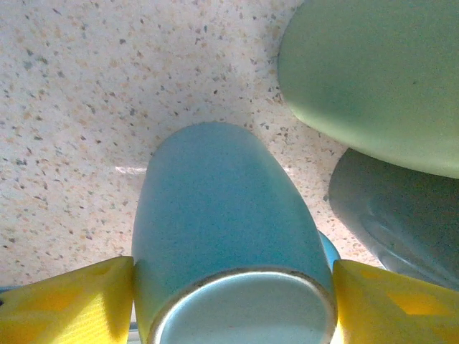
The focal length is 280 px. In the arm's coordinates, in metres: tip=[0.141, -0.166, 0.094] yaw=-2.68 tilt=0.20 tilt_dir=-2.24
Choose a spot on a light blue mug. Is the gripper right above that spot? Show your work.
Light blue mug: pixel (221, 236)
Where the gripper would land: (233, 274)
Gap right in the picture ~ -0.005 m
Gap up in the picture ~ 0.020 m
Picture right, in the arm's axes = (cos(yaw), sin(yaw)) = (cos(-2.68), sin(-2.68)) = (-0.895, -0.445)
Picture up, in the arm's axes = (-sin(yaw), cos(yaw)) = (0.445, -0.895)
Move = gap right * picture right + gap up * picture up = -0.005 * (-0.895, -0.445) + 0.020 * (0.445, -0.895) = (0.013, -0.016) m
Target = tip + move = (0.141, -0.166) + (0.013, -0.016) = (0.154, -0.182) m
Length of the move = sqrt(0.013**2 + (-0.016)**2) = 0.021 m
Lined up (within 0.02 m)? 0.021 >= 0.02, so no
